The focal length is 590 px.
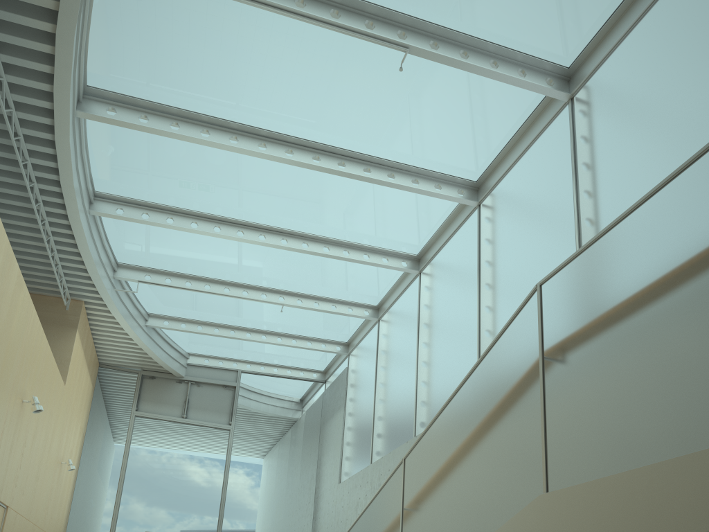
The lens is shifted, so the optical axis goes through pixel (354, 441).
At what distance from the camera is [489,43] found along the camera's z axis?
5245mm

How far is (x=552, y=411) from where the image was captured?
8.25 feet

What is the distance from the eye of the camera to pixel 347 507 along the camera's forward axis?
10295mm

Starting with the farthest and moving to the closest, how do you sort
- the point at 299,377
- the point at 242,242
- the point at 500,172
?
the point at 299,377 > the point at 242,242 > the point at 500,172

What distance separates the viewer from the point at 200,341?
38.9 ft

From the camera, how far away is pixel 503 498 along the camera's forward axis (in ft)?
9.14

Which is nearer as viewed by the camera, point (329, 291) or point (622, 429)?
point (622, 429)

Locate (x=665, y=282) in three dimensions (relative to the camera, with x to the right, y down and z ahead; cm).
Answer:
(107, -55, 202)

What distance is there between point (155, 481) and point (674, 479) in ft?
36.2

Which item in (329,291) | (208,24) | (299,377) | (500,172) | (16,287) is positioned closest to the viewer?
(208,24)

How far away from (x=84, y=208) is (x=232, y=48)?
289 cm

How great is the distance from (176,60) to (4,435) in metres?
4.00

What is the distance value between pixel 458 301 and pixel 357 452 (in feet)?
12.5

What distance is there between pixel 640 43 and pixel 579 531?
15.1ft

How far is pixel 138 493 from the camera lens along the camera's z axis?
11531mm

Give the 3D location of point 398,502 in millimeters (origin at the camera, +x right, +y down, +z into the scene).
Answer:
(300, 412, 4019)

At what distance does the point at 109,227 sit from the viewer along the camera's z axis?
8.05 metres

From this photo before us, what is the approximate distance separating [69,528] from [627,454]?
11.0 meters

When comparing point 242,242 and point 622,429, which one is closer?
point 622,429

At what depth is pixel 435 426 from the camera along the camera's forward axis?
362 cm

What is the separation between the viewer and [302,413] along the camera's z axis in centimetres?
1305

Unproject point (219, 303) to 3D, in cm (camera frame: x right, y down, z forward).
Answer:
(-234, -242, 1022)

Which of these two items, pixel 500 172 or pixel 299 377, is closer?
pixel 500 172
